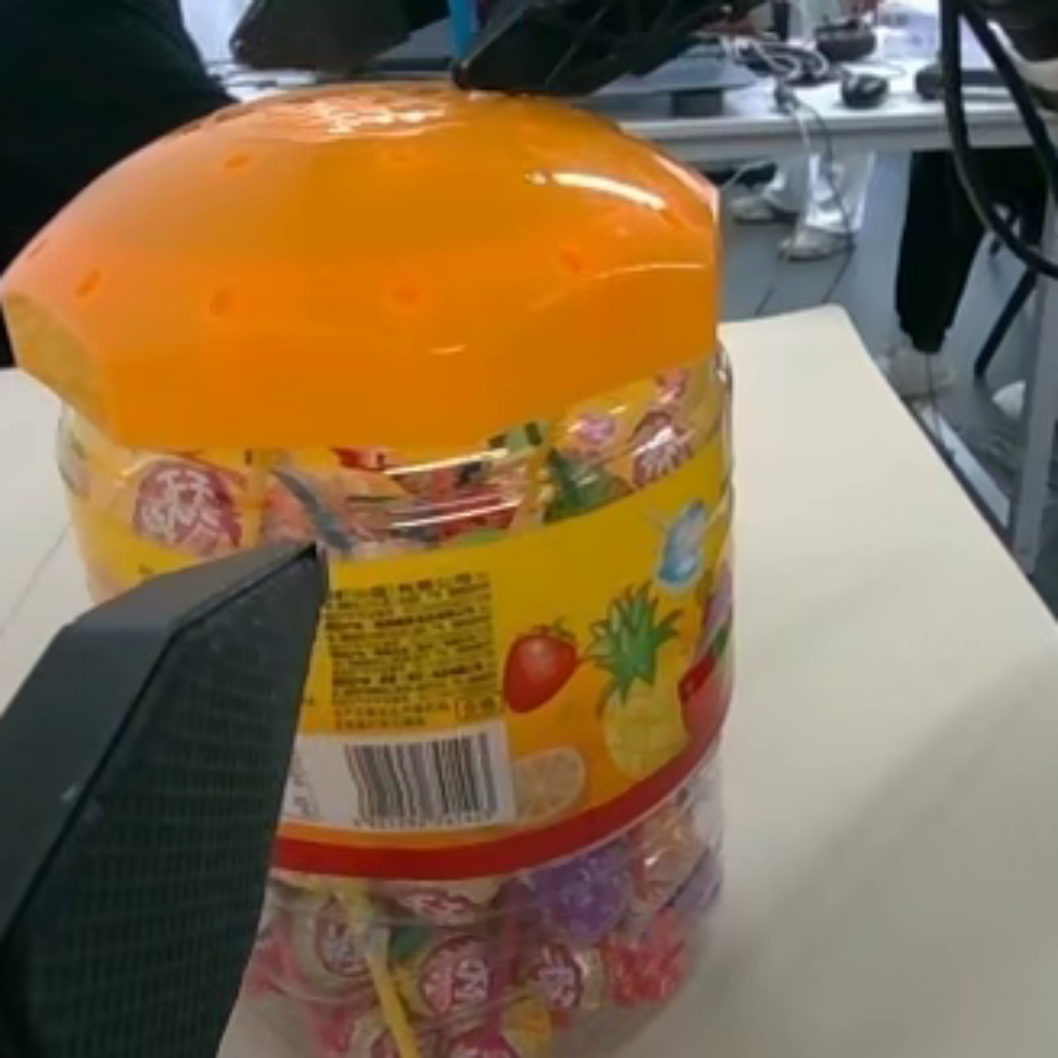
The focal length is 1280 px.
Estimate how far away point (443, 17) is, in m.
0.31
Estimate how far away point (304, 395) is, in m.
0.20
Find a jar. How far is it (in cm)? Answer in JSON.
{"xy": [404, 530], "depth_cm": 21.3}
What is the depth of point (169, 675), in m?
0.07
